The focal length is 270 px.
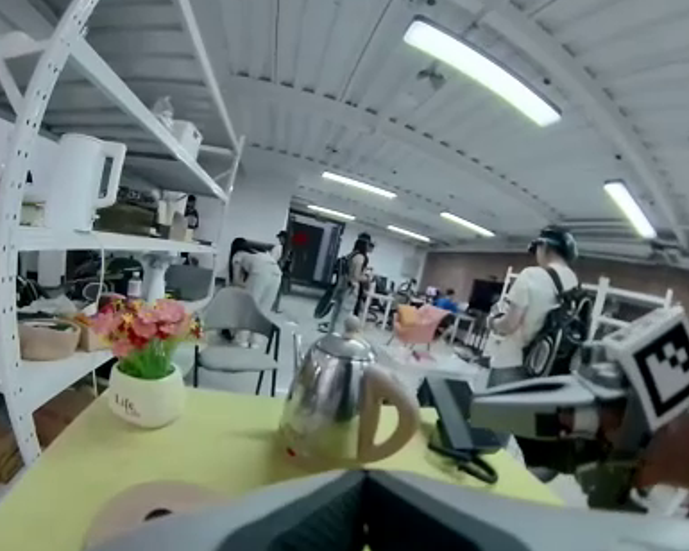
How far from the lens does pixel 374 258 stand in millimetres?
4987

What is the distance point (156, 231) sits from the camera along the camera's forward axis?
1094mm

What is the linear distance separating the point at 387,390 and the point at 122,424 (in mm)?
404

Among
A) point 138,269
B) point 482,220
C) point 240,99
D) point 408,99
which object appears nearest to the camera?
point 138,269

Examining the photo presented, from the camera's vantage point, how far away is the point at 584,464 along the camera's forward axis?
13.5 cm

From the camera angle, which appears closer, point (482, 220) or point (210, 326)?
point (210, 326)

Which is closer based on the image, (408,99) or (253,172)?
(408,99)

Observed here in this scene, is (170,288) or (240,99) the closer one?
(170,288)

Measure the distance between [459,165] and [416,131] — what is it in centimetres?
68.9

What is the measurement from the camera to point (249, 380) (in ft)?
6.924

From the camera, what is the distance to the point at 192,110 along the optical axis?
1505 millimetres

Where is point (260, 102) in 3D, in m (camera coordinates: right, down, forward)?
(-1.018, -2.160, 3.146)

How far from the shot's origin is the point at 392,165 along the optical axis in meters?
4.234

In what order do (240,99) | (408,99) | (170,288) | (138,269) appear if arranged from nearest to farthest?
1. (138,269)
2. (170,288)
3. (408,99)
4. (240,99)

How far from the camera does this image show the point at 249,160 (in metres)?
4.975

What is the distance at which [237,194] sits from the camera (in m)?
5.312

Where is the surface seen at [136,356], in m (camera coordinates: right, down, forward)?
(-0.303, 0.103, 0.325)

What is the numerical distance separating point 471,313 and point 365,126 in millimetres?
3776

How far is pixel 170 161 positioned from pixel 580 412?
1.666 meters

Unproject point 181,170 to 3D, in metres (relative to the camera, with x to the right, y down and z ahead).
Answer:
(-0.878, -0.604, 1.376)

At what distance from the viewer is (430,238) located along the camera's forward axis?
510.6 centimetres

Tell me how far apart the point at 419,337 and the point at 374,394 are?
3.712 meters

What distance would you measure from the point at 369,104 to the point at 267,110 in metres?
1.326
